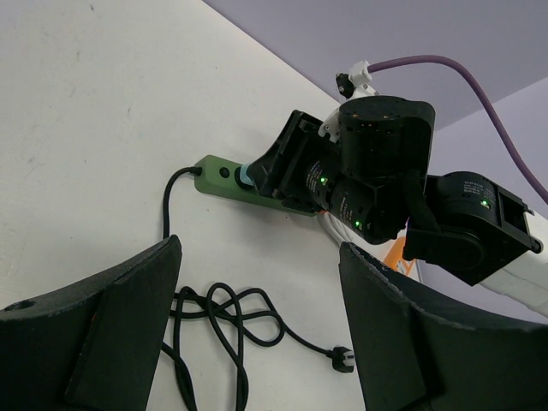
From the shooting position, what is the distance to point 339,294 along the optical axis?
0.593 meters

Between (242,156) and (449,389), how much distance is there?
0.503m

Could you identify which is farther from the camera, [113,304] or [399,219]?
[399,219]

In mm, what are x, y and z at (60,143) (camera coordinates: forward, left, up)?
(360, 230, 70)

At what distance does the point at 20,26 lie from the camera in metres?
0.374

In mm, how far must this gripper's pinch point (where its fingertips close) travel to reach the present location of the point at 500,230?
196

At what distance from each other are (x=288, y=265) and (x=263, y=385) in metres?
0.177

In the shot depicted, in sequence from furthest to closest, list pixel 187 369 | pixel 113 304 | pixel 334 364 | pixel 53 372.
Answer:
pixel 334 364 > pixel 187 369 > pixel 113 304 > pixel 53 372

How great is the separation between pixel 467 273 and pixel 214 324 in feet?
0.880

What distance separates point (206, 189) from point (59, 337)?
399mm

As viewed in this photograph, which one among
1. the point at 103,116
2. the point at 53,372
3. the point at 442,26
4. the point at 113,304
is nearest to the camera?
the point at 53,372

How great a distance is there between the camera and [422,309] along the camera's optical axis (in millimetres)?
75

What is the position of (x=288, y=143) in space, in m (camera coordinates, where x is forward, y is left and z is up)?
(0.354, -0.017, 0.068)

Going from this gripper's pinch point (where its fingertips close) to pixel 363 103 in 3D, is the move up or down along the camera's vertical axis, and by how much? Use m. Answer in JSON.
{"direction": "up", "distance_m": 0.101}

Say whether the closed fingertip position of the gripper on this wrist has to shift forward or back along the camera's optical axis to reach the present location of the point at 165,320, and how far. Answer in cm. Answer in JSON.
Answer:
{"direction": "back", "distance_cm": 2.2}

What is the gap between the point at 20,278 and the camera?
0.297 meters

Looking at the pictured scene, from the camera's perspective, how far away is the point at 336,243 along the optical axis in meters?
0.636

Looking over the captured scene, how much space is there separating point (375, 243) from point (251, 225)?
242 millimetres

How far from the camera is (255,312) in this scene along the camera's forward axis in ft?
1.455

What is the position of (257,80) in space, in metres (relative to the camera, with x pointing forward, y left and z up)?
(0.643, 0.030, 0.244)

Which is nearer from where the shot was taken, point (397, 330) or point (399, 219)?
point (397, 330)

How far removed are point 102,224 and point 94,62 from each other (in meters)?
0.215

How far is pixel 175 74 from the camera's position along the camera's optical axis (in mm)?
506

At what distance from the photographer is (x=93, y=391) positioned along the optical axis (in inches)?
3.07

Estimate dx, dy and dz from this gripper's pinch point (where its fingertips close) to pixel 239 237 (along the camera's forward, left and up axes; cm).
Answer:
(33.3, 4.2, -2.5)

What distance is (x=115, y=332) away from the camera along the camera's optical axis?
0.087 m
